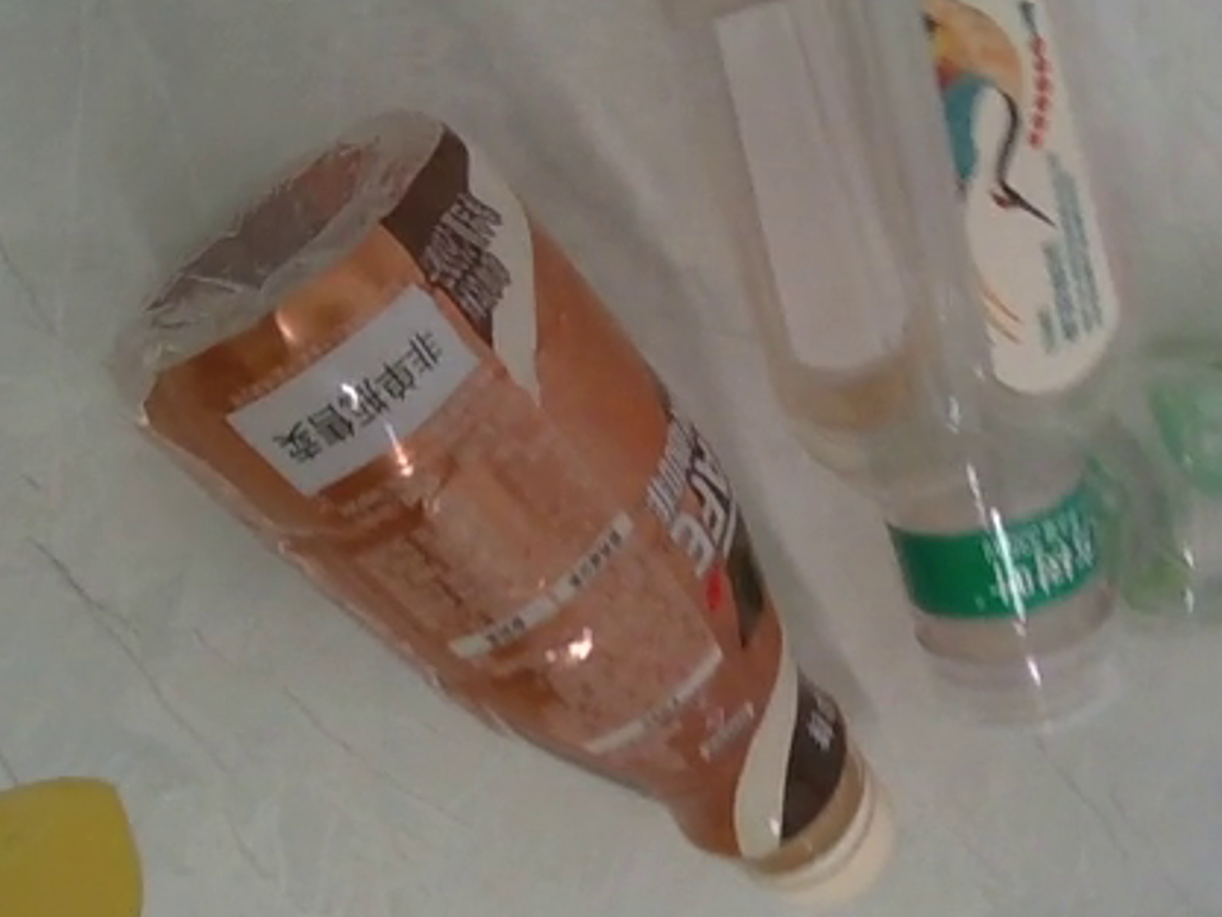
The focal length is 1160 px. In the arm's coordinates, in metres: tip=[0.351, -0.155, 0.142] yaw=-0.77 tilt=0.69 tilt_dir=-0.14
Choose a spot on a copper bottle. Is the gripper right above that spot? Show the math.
Copper bottle: at (514, 534)
Spot straight below the gripper: (399, 636)
Error right in the image ~ 0.012 m
Error up in the image ~ 0.014 m
Image right, in the arm's axes = (cos(yaw), sin(yaw)) = (cos(-0.77), sin(-0.77)) = (0.718, -0.696)
Image up, in the arm's axes = (-sin(yaw), cos(yaw)) = (0.696, 0.718)
Move = error right * image right + error up * image up = 0.012 * (0.718, -0.696) + 0.014 * (0.696, 0.718) = (0.018, 0.002) m
Target = tip + move = (0.351, -0.155) + (0.018, 0.002) = (0.369, -0.153) m
Distance to move = sqrt(0.018**2 + 0.002**2) = 0.018 m
Lined up (within 0.02 m)? 0.018 < 0.02, so yes
